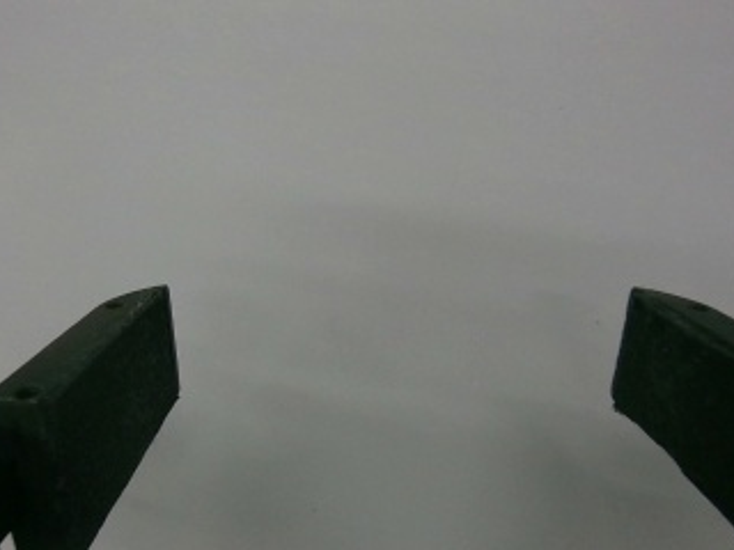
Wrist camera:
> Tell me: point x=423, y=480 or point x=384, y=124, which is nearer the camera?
point x=423, y=480
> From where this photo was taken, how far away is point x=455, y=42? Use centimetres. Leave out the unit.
21.6
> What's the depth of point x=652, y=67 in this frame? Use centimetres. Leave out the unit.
20.4
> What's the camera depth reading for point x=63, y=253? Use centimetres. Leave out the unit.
14.4
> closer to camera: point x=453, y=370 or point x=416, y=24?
point x=453, y=370
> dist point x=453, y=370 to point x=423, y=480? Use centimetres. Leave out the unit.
2.7
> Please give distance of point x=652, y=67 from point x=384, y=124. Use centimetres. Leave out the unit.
11.5
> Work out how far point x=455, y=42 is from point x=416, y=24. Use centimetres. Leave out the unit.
2.3
